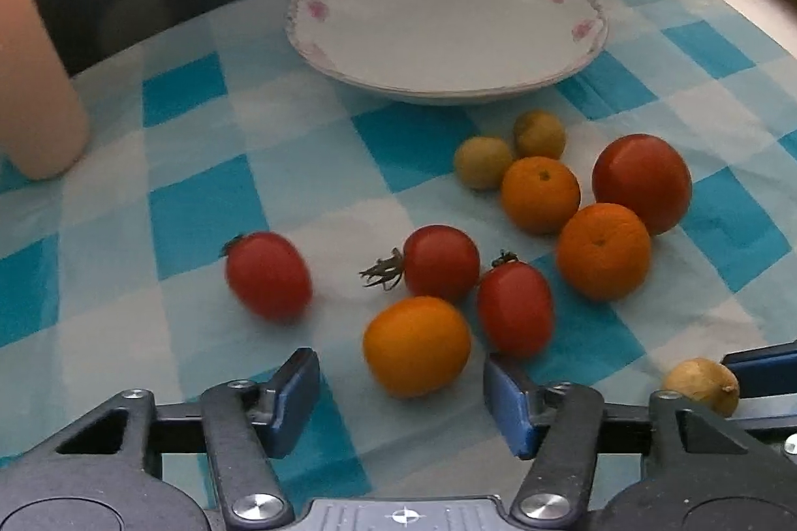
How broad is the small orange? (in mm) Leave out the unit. 35
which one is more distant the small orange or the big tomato big tomato
